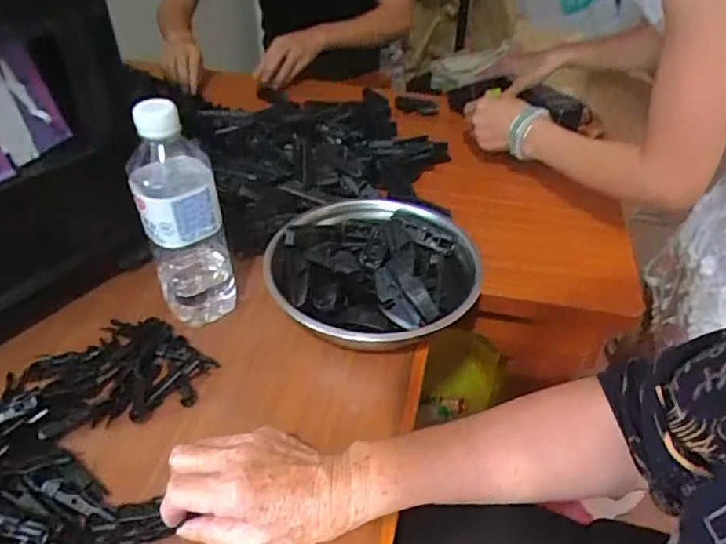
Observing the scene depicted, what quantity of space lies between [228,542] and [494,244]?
44.0 centimetres

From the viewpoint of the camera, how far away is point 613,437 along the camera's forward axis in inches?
14.87

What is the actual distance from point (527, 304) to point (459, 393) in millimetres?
355

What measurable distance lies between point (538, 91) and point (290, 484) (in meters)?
0.766

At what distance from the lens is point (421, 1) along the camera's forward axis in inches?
97.38

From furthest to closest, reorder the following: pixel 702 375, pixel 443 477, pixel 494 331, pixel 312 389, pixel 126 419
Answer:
pixel 494 331 > pixel 312 389 > pixel 126 419 > pixel 443 477 > pixel 702 375

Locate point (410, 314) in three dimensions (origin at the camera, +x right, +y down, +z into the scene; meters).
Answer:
(0.043, 0.038, 0.504)

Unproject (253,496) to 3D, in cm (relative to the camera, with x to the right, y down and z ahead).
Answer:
(-6.9, 14.2, 35.9)

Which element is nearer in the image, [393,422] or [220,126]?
[393,422]

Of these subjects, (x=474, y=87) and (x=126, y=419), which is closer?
(x=126, y=419)

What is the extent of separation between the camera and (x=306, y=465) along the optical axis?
1.252 ft

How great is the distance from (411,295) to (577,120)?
21.47 inches

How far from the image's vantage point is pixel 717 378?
1.013 feet

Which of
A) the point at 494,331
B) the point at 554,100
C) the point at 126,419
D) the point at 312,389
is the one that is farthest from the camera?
the point at 554,100

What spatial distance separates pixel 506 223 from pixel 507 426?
1.204ft

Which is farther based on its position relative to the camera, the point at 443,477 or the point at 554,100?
the point at 554,100

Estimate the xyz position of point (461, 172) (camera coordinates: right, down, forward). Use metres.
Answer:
(0.143, -0.145, 0.815)

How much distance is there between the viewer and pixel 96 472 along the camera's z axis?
1.416 feet

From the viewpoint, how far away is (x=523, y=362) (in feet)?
2.326

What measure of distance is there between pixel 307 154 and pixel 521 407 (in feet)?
1.430

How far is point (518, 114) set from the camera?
2.469 ft

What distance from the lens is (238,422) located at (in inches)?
19.45

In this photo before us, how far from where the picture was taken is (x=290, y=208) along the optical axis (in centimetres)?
66.5
